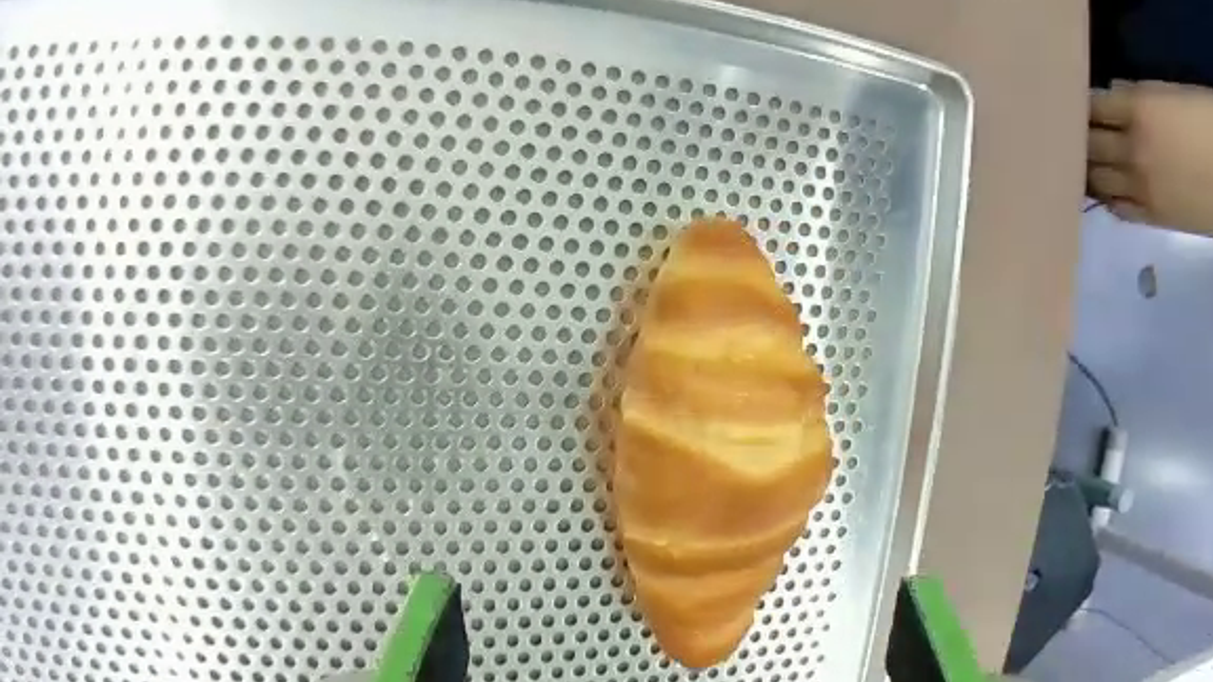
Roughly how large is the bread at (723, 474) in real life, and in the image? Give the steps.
Physical size ≈ 13.9 cm
Edge pixels: (723, 219), (723, 657)
Apparent size = 657 − 219 = 438 px
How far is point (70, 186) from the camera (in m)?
0.174
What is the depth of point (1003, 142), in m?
0.286
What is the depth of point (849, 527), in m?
0.288
